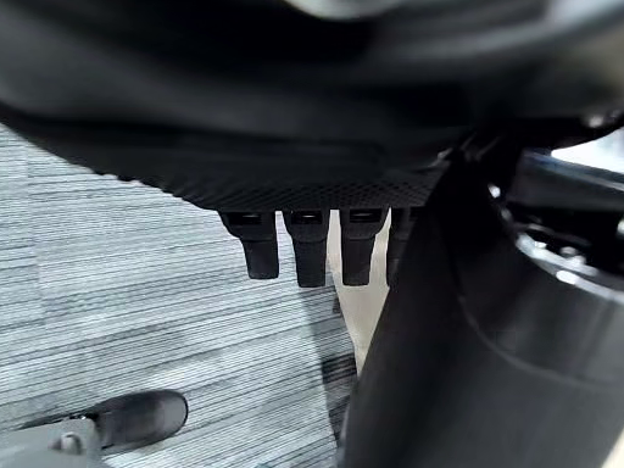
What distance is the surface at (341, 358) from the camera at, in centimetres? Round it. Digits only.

67

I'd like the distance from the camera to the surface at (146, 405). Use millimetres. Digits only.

543

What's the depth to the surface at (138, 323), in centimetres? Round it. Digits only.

58

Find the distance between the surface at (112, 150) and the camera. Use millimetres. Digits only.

67

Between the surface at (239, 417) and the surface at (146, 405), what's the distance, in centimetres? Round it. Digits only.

14

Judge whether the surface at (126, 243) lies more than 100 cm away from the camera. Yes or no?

no

